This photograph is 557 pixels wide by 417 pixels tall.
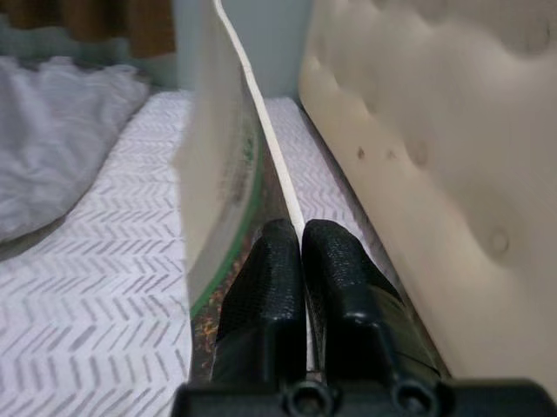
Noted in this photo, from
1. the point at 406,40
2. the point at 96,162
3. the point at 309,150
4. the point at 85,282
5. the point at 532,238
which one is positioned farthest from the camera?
the point at 309,150

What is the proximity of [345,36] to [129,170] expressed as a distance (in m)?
0.48

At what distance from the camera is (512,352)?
0.930 ft

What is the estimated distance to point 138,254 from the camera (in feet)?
1.47

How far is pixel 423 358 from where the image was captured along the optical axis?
2.61 inches

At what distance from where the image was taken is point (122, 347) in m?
0.34

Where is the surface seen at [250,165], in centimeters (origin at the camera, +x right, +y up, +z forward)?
(-1.3, 1.8, 16.4)

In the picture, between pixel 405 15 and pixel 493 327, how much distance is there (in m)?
0.42

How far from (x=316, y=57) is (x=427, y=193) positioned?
54.4cm

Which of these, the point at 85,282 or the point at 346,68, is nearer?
the point at 85,282

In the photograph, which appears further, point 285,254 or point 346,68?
point 346,68

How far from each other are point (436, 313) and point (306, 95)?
0.64m

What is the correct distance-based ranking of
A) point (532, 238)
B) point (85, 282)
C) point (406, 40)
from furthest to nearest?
point (406, 40) → point (85, 282) → point (532, 238)

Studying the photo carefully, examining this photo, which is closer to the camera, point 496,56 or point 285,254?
point 285,254

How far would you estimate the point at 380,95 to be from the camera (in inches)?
21.08

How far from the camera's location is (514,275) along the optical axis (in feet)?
0.95

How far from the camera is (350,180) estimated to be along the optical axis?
2.011ft

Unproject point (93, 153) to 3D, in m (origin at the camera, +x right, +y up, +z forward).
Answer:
(-0.312, 0.087, 0.597)

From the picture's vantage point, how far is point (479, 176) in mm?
335

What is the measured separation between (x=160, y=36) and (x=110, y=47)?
0.15 m

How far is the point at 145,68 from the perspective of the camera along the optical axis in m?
0.90

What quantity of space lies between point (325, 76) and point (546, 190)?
573mm

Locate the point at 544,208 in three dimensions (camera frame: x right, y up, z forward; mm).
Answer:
(206, -3, 270)
